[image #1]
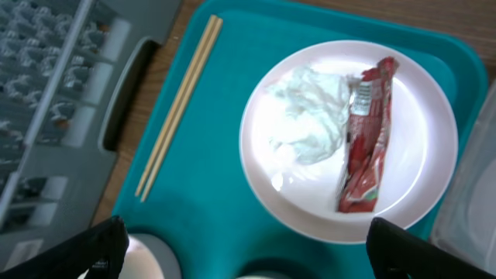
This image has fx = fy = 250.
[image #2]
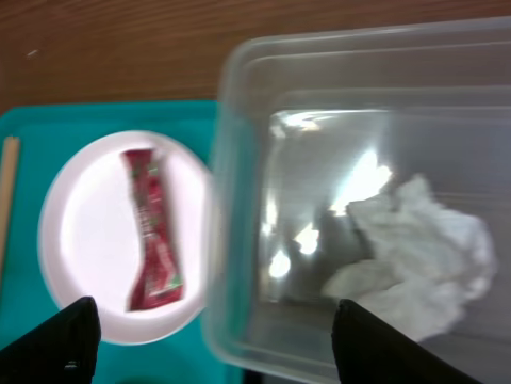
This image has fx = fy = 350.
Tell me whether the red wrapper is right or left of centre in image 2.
left
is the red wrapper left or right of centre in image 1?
right
